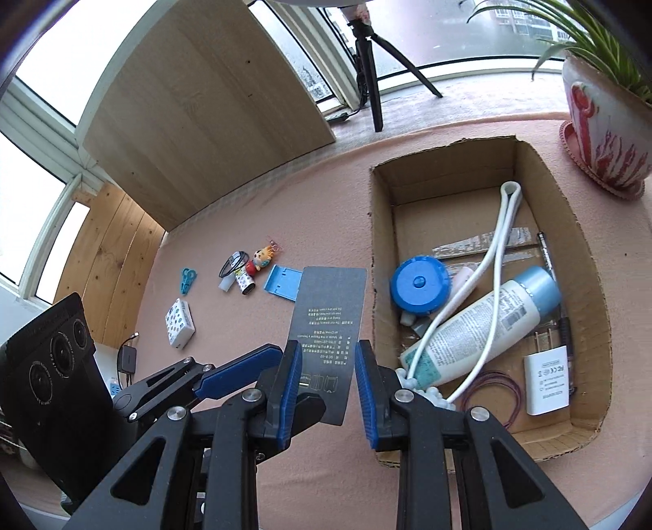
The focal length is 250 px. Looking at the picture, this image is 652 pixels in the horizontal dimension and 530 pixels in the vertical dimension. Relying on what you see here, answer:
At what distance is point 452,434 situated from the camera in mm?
62

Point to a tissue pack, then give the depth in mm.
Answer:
(179, 328), 355 mm

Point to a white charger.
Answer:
[546, 379]

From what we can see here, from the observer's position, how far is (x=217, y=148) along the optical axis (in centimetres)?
40.7

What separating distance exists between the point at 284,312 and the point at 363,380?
21.4 cm

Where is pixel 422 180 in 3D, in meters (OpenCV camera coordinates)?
(0.099, -0.107, 0.233)

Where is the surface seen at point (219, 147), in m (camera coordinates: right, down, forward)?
(-0.210, -0.264, 0.407)

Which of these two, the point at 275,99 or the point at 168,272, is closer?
the point at 275,99

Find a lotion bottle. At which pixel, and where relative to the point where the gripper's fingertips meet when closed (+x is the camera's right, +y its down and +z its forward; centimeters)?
(481, 326), offset (11.0, -0.5, 2.7)

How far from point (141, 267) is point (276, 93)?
1.913 ft

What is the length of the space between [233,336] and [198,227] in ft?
1.07

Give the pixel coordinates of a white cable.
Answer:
(495, 261)

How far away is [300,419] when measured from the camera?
0.10 meters

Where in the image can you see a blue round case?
(420, 285)

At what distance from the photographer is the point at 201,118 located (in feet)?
1.15

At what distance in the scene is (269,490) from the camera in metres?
0.21

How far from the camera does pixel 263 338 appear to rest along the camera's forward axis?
29.7cm

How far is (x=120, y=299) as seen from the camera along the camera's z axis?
1.671 feet

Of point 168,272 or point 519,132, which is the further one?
point 168,272

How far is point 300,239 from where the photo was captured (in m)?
0.33

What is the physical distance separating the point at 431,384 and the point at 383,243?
0.402 feet

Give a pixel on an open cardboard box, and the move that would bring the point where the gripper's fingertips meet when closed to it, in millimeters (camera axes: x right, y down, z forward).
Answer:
[378,261], offset (39, -54, 66)

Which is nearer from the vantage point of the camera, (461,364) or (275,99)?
(461,364)
